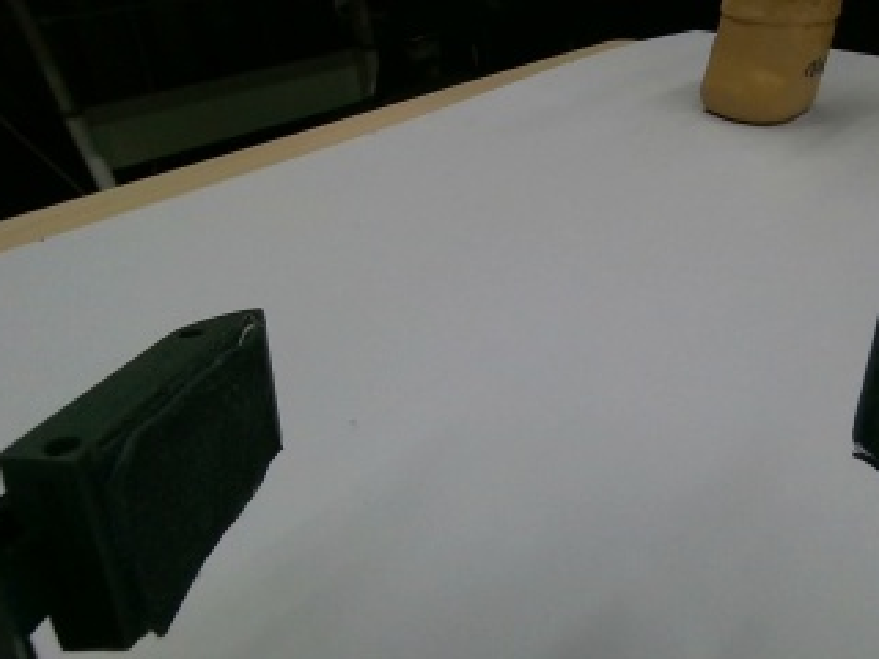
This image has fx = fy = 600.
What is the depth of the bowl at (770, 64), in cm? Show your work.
Actual size ≈ 6.8 cm
Edges: (714, 43), (821, 69)
Size in the image = √((821 - 714)² + (69 - 43)²) = 110 px
Distance from the camera = focal length × actual size / size in the image = 600 × 6.8 / 110 = 37.1 cm
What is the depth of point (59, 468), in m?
0.054
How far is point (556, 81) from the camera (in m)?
0.485
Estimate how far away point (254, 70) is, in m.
1.499
